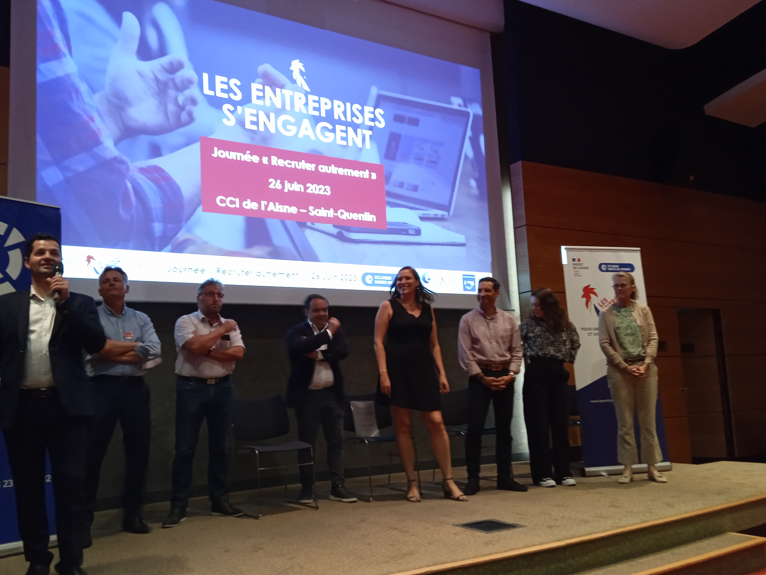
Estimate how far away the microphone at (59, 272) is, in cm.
329.6
